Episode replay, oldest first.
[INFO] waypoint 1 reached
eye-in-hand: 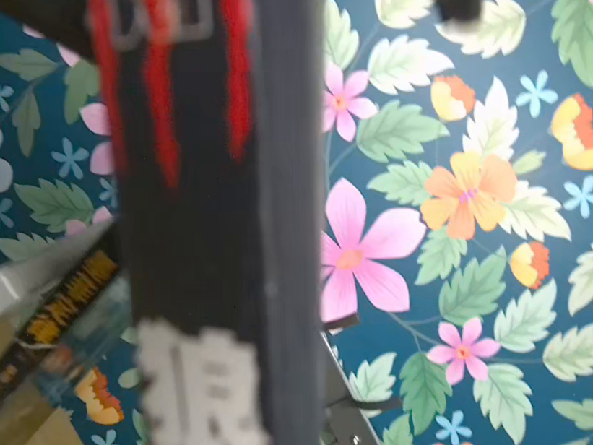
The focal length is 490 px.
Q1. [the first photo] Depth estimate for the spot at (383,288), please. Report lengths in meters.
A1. 0.466 metres

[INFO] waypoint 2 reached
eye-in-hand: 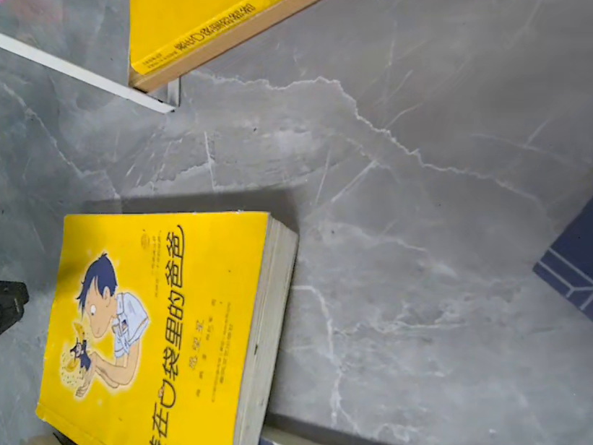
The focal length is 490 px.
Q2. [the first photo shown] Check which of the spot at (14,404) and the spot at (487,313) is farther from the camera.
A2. the spot at (487,313)

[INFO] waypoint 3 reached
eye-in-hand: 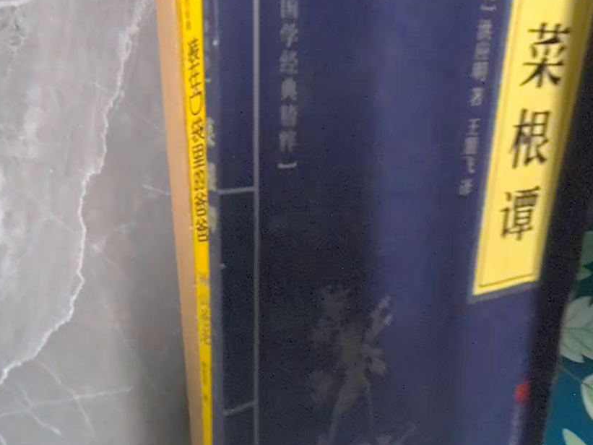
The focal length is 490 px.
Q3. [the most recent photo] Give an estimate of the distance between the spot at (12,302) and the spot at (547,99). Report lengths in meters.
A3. 0.183 metres

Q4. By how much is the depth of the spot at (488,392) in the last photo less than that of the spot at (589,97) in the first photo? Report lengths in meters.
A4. 0.256 metres

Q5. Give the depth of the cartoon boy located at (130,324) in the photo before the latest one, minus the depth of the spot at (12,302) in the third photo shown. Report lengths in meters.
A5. 0.147 metres

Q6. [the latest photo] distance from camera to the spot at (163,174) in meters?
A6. 0.190 metres

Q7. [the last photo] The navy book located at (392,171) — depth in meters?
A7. 0.132 metres

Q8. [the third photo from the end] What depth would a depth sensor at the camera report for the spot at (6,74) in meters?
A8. 0.430 metres

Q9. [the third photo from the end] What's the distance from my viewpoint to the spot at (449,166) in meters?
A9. 0.447 metres

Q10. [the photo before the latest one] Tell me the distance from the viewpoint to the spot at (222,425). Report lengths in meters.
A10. 0.231 metres

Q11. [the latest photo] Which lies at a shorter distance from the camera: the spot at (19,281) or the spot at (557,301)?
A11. the spot at (19,281)

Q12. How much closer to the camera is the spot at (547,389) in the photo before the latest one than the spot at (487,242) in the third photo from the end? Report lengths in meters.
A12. 0.271 metres

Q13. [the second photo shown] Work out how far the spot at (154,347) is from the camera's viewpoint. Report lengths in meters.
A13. 0.282 metres

